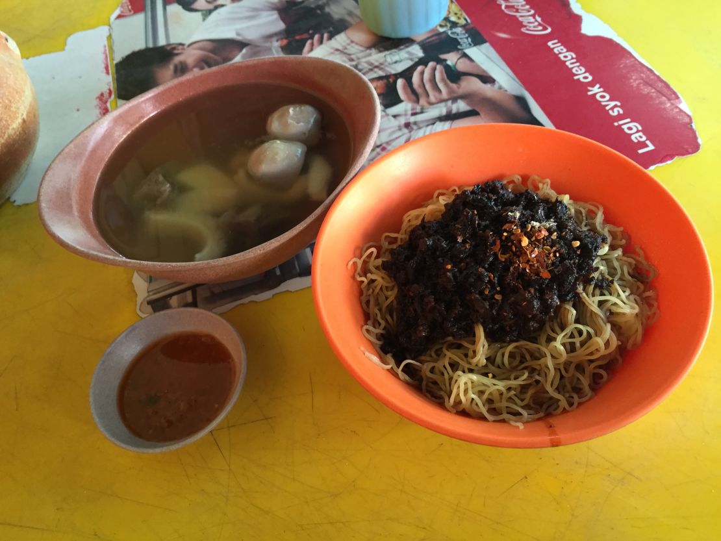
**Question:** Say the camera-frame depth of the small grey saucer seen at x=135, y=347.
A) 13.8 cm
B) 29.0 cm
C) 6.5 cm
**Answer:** B

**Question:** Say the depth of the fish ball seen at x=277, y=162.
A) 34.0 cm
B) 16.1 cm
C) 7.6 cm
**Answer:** A

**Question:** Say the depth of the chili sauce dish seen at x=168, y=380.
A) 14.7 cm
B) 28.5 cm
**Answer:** B

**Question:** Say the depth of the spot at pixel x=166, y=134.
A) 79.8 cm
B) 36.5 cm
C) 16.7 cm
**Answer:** B

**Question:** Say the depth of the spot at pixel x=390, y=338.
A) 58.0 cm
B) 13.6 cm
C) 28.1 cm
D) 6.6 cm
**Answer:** C

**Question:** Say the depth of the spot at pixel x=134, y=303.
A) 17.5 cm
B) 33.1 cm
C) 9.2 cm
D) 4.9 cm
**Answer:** B

